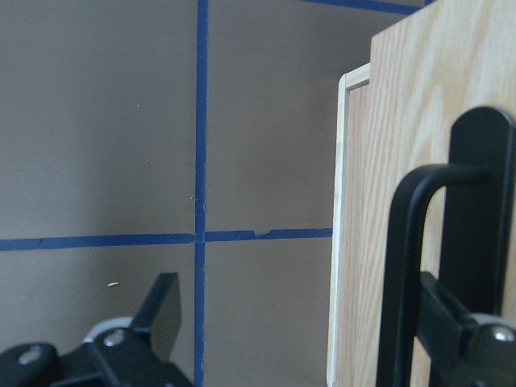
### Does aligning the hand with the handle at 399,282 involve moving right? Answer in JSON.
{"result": true}

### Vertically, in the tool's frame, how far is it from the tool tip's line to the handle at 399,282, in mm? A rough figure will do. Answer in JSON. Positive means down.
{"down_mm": -11}

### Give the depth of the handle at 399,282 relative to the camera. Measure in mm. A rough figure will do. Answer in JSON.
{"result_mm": 136}

